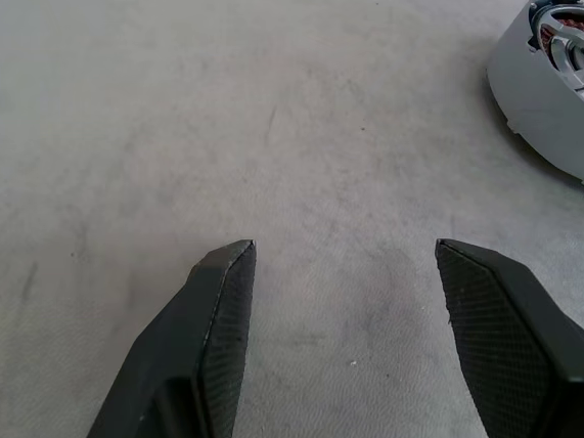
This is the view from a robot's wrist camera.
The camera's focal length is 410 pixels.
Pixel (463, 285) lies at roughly 9 centimeters from the camera.
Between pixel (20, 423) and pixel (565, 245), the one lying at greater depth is pixel (565, 245).
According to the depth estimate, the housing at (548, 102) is 14 centimeters from the camera.
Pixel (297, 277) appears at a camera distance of 11 centimeters.
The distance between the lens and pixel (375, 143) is 14 centimeters.
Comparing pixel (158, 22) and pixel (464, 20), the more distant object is pixel (464, 20).
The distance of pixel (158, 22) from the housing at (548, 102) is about 14 centimeters.
